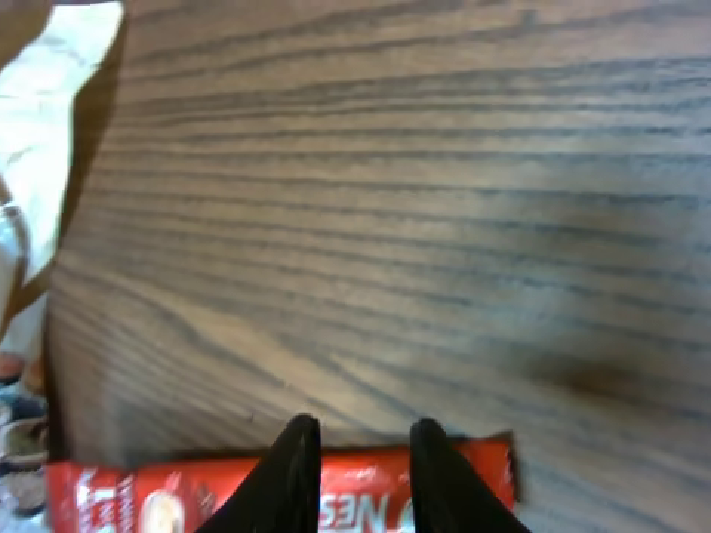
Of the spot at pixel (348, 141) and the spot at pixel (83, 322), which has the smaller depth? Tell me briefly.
The spot at pixel (348, 141), by the look of it.

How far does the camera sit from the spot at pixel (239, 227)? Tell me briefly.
Approximately 0.162m.

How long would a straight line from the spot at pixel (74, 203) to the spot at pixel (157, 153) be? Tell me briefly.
Just about 0.051m.

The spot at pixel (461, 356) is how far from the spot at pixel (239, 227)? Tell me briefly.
About 0.084m apart.

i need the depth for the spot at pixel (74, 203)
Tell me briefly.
Somewhere near 0.201m.

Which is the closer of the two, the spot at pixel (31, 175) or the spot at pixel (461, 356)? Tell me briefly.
That would be the spot at pixel (461, 356).

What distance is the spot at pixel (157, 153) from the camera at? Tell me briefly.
Estimated at 0.179m.

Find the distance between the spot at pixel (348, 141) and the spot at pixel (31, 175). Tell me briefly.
0.128m or so.

